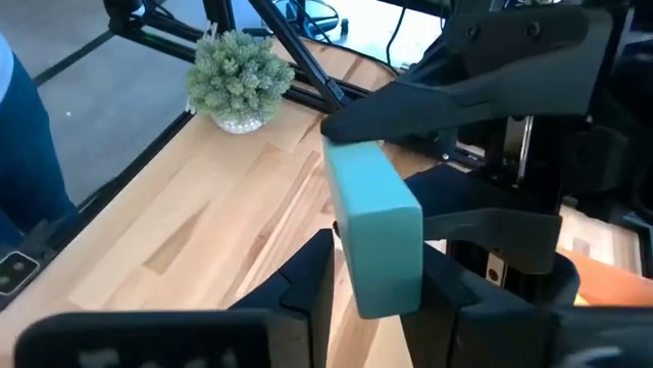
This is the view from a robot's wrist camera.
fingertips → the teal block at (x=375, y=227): 0.039 metres
